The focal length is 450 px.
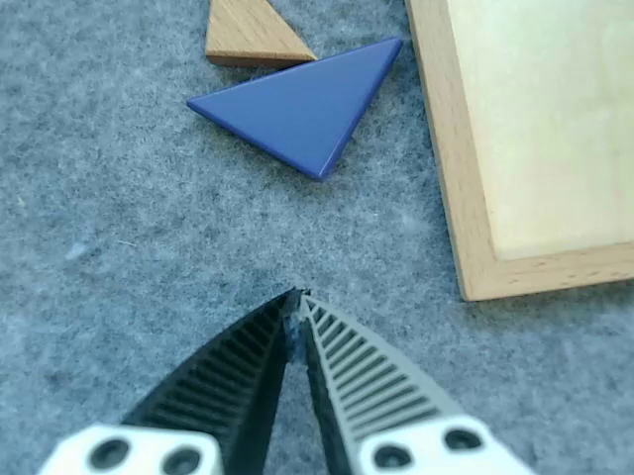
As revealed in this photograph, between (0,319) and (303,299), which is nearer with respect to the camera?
(303,299)

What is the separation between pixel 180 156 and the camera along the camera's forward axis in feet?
0.46

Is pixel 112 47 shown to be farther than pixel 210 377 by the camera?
Yes

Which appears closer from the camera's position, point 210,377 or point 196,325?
point 210,377

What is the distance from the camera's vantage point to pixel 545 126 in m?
0.12

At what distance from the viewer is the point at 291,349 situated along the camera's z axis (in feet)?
0.40

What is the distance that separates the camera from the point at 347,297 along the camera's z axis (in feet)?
0.43

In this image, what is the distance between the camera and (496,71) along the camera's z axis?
12.7cm

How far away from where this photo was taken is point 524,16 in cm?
12.7

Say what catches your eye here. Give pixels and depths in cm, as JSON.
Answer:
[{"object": "blue triangle", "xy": [302, 110], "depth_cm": 12.7}, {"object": "wooden triangle", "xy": [254, 35], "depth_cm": 13.2}]

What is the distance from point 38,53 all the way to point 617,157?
18.0 centimetres

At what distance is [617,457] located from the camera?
120 millimetres

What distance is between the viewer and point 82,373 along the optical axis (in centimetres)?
13.9

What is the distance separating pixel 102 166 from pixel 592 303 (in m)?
0.15

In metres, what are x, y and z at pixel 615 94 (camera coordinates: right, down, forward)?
(0.083, -0.040, 0.124)

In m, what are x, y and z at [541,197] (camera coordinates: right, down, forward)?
(0.062, -0.011, 0.124)

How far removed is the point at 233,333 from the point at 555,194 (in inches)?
3.71

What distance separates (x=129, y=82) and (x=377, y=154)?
0.271 feet
